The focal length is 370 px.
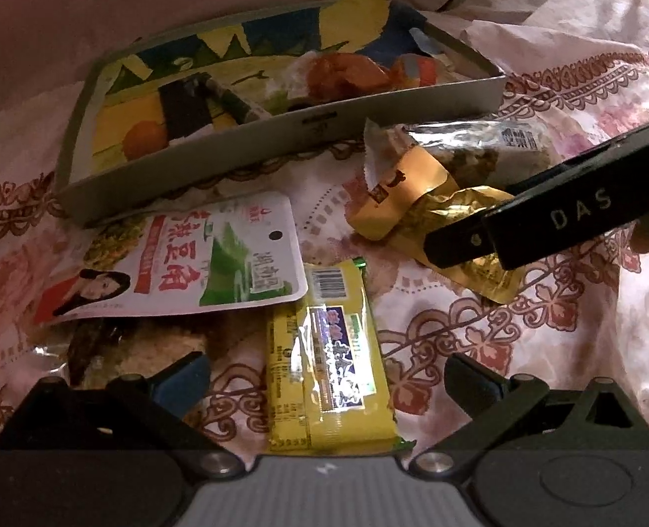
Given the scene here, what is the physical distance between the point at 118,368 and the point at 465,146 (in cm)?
23.1

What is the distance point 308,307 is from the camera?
171 millimetres

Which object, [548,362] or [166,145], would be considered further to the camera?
[166,145]

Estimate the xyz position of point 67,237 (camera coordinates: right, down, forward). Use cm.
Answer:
(-18.0, -1.9, 21.2)

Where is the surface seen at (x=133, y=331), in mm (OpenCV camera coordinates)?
(-92, 33, 159)

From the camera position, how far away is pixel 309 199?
8.76 inches

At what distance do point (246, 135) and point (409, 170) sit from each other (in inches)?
4.07

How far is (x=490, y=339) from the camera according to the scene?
0.168 m

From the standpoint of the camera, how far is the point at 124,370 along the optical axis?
146mm

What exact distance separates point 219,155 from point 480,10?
471 mm

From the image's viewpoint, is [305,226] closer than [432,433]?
No

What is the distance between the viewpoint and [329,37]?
0.365 metres

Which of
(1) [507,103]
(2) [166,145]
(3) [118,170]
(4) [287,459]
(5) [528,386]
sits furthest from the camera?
(1) [507,103]

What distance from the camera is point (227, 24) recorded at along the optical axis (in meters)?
0.363

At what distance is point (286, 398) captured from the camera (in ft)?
0.460

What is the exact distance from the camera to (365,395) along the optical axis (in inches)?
5.60

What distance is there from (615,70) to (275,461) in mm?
516
